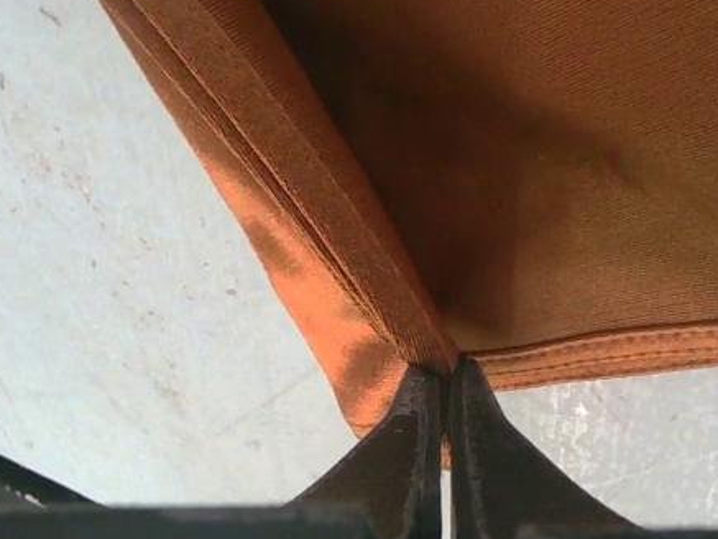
Point (x=487, y=268) or point (x=362, y=538): which one is nearer the camera?
A. point (x=487, y=268) B. point (x=362, y=538)
Answer:
B. point (x=362, y=538)
is point (x=477, y=319) further away than 40 centimeters from cam
A. Yes B. No
Answer:
B. No
Given point (x=22, y=165) and point (x=449, y=92), return the one farther from the camera.
A. point (x=22, y=165) B. point (x=449, y=92)
Answer:
A. point (x=22, y=165)
Tell me the distance from the camera to point (x=161, y=393).
A. 16.8 centimeters B. 28.1 centimeters C. 47.1 centimeters
Answer:
B. 28.1 centimeters
